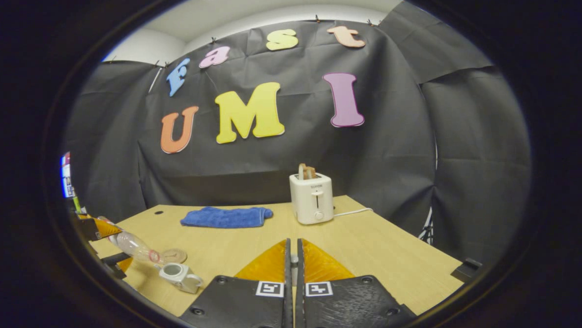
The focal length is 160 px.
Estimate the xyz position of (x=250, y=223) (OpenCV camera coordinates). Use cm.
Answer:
(-14.6, 23.9, 53.7)

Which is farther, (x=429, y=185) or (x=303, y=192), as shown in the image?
(x=429, y=185)

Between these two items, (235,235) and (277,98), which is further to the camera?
(277,98)

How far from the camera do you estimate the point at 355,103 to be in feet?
2.156

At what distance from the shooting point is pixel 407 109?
580mm

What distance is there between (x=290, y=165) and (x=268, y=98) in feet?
1.273

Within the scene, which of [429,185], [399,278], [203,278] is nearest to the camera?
[399,278]

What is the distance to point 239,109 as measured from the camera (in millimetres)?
760

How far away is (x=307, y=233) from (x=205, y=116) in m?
0.837

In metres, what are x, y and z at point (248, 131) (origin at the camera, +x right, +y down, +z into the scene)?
(-0.205, -0.182, 0.760)

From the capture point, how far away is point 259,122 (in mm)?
748

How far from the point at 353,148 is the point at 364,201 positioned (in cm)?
29.0

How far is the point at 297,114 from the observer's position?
0.716 meters

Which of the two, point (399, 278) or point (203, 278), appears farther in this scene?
point (203, 278)

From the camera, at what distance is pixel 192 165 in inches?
31.20

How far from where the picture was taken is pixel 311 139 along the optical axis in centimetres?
71.5

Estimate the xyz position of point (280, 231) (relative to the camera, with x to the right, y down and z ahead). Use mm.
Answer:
(-34, 242, 479)

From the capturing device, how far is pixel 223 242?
1.340 feet

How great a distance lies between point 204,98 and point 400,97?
1.044 m

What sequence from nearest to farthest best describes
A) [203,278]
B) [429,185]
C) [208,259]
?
[203,278] < [208,259] < [429,185]

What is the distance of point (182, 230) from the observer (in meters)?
0.471

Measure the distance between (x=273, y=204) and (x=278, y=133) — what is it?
1.296 ft

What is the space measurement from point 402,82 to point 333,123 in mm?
468
